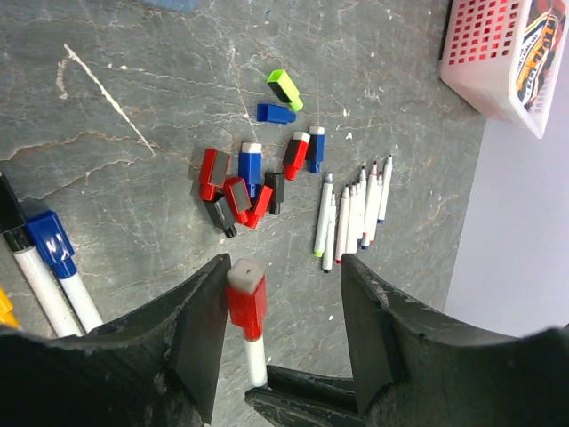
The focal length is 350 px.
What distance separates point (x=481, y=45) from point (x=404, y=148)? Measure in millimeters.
~157 millimeters

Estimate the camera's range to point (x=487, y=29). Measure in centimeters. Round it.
Point (x=487, y=29) sits about 43 centimeters away.

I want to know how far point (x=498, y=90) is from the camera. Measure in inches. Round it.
The depth is 17 inches.

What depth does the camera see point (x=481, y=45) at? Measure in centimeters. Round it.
The camera is 43 centimeters from point (x=481, y=45).

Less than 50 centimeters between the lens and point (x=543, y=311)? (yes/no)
no

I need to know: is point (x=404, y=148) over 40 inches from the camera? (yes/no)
no

